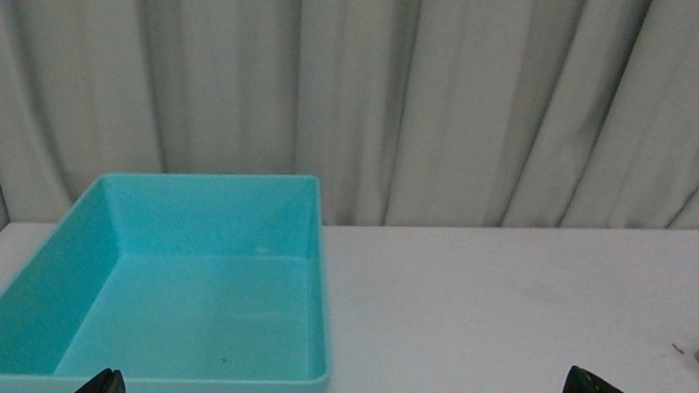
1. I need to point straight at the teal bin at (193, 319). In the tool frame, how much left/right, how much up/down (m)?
0.097 m to the left and 0.241 m down
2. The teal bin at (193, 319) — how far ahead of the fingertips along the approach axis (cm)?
34.4 cm
